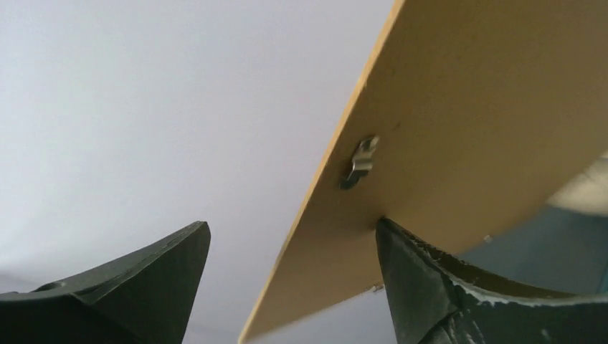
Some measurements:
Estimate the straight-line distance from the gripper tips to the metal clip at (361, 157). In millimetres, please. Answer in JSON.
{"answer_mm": 58}
